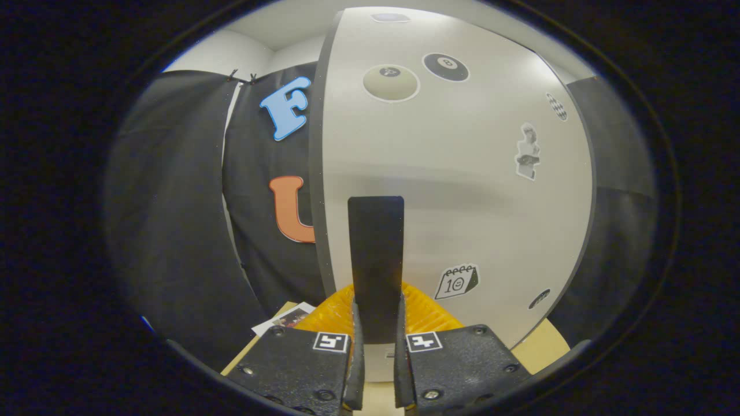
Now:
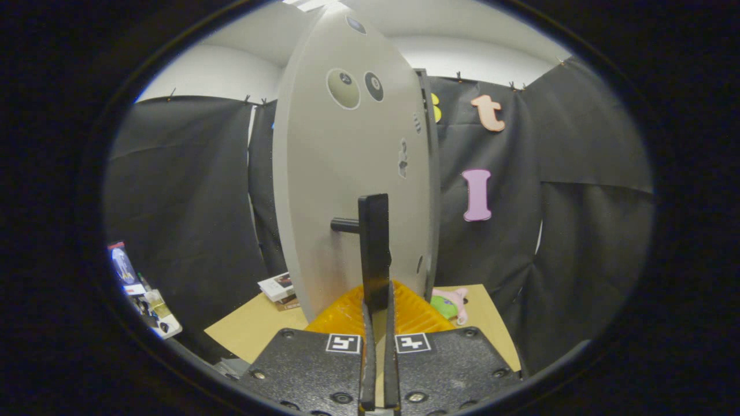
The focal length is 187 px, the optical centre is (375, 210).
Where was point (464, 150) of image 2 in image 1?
hidden
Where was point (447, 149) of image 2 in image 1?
hidden
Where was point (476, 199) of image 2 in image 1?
hidden
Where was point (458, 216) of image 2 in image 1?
hidden
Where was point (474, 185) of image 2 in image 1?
hidden
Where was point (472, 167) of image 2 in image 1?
hidden
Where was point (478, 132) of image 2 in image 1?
hidden
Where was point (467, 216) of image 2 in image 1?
hidden
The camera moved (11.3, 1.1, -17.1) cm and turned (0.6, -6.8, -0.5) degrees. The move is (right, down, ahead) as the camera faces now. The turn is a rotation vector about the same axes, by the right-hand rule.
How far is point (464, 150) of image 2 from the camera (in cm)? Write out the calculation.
In image 1: hidden, so can't triangulate
Estimated depth ≈ 76.8 cm
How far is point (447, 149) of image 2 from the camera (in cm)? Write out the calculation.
In image 1: hidden, so can't triangulate
Estimated depth ≈ 78.8 cm
